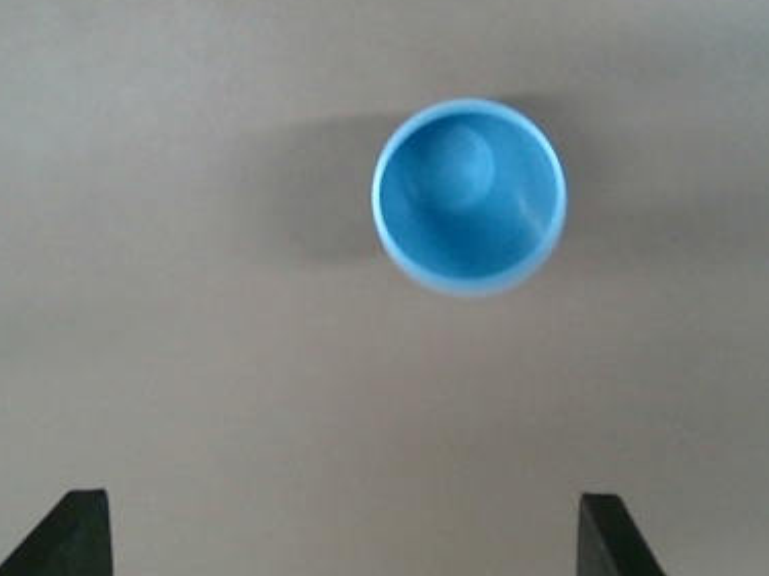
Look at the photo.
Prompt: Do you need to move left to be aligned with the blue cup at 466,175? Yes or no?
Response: no

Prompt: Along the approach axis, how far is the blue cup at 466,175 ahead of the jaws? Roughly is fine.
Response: 26 cm forward.

